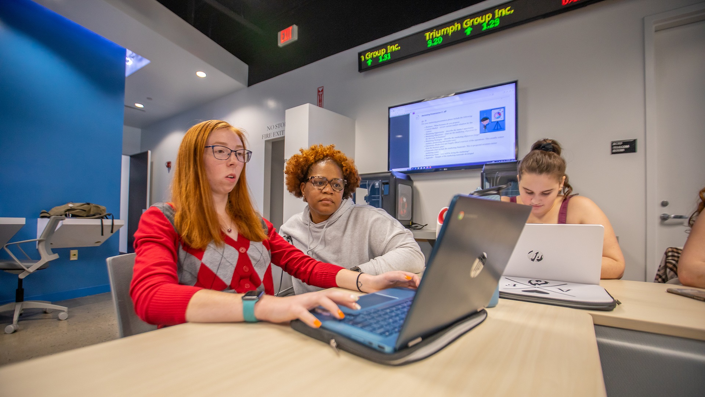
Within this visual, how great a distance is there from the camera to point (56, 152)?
3.49 meters

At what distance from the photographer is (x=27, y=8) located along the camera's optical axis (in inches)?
130

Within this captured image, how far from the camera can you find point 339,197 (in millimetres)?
1663

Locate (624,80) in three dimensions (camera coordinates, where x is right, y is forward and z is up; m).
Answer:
(1.97, 2.26, 0.85)

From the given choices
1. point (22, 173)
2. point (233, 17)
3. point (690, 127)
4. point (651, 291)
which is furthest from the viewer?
point (233, 17)

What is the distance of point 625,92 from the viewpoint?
7.38 feet

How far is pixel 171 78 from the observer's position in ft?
14.7

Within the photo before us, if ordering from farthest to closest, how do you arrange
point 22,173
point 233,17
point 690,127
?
1. point 233,17
2. point 22,173
3. point 690,127

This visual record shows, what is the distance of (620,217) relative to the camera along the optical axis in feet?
7.36

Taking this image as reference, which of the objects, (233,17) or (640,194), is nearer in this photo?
(640,194)

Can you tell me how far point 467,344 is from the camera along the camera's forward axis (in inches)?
22.0

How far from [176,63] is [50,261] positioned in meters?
2.69

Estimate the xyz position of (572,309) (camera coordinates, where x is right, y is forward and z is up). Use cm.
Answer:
(58, 82, -29)

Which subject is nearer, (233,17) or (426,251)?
(426,251)

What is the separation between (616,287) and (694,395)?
0.51 meters

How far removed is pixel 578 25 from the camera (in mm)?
2414

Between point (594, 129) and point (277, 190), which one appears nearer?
point (594, 129)

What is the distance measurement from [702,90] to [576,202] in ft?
4.64

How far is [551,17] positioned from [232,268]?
9.87 ft

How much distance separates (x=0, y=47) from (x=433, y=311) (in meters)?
4.86

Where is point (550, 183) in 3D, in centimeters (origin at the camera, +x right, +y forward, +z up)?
(108, 169, 8)

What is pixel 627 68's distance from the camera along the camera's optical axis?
2.25 meters

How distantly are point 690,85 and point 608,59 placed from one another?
0.54m
